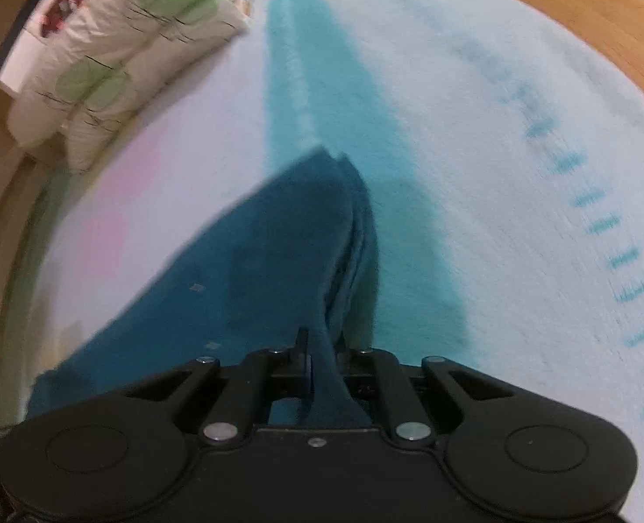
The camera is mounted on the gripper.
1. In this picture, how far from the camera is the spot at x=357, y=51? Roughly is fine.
The spot at x=357, y=51 sits about 26 cm away.
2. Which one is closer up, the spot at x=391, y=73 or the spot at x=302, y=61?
the spot at x=391, y=73
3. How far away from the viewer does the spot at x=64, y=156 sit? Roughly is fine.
That's 99 cm.
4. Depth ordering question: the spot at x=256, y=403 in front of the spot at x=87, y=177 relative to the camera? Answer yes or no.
Yes.
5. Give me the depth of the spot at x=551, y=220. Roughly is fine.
Roughly 13 cm from the viewpoint.
